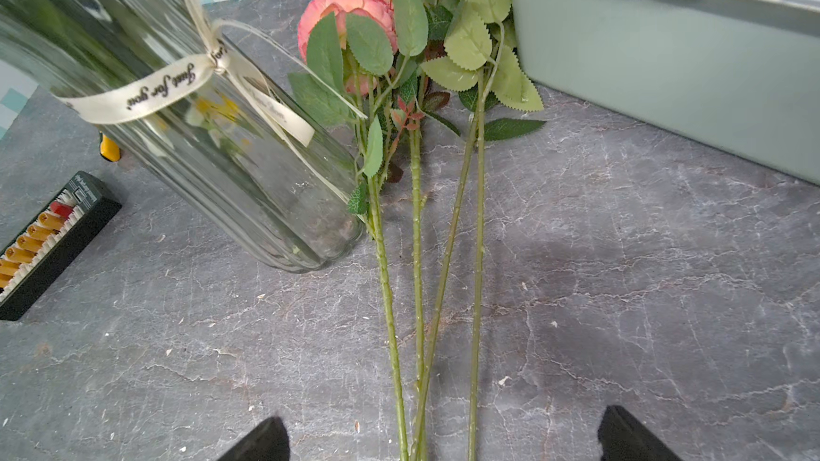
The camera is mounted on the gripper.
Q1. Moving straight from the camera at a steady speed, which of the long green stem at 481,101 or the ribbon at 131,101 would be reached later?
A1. the long green stem

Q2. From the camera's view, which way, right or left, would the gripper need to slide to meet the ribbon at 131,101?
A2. left

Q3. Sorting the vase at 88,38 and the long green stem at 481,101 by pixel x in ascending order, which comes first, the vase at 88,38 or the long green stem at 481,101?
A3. the vase

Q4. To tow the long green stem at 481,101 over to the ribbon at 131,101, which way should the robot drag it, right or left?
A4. left

